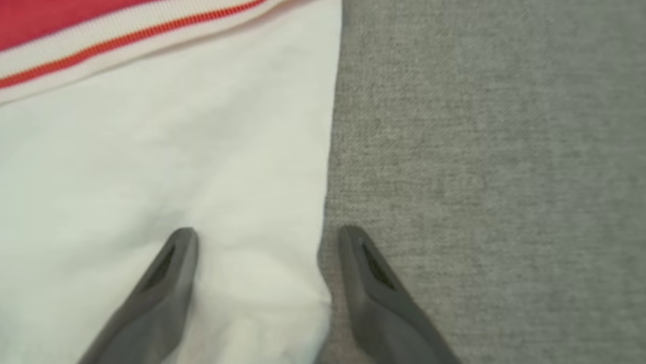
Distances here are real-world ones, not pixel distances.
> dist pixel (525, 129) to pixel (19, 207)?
132 mm
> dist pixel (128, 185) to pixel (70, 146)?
19 mm
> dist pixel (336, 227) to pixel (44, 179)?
75 mm
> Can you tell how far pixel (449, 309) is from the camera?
91 mm
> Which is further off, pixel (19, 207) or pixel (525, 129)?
pixel (525, 129)
